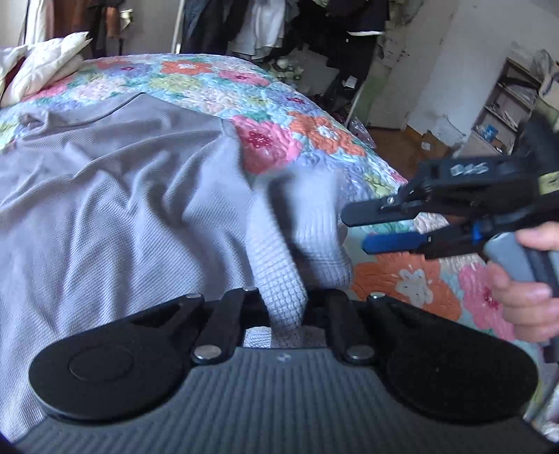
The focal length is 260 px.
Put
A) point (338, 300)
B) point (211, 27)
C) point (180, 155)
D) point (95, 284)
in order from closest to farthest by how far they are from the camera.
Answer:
1. point (338, 300)
2. point (95, 284)
3. point (180, 155)
4. point (211, 27)

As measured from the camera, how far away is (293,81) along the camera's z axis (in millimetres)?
1591

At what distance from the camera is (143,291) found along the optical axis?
0.672ft

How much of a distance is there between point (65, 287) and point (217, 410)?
0.230m

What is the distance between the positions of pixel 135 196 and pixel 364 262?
0.284m

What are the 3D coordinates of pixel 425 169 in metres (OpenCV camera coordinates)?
(0.081, -0.026, 0.131)

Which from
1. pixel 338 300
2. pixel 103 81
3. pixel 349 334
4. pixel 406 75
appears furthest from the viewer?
pixel 406 75

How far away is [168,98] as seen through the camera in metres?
0.479

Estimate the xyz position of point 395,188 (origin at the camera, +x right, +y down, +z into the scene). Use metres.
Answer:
(0.209, -0.051, 0.450)

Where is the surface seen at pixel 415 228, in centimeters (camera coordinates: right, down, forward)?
(21.5, 2.1, 38.5)

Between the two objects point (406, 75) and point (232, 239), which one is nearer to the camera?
point (232, 239)

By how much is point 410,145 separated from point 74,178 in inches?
126.51

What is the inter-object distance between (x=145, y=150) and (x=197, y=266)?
0.192 metres

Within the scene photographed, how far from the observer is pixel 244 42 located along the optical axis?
1.150 m

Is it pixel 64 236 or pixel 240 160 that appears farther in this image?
pixel 240 160

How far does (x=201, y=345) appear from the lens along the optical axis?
0.207ft

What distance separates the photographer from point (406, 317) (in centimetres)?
7.5

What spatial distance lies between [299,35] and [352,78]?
22.49 inches

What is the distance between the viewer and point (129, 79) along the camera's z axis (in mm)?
520

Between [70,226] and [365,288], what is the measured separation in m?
0.338

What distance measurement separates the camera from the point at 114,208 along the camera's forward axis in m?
0.248

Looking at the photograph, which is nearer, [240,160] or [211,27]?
[240,160]

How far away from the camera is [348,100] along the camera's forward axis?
6.465ft
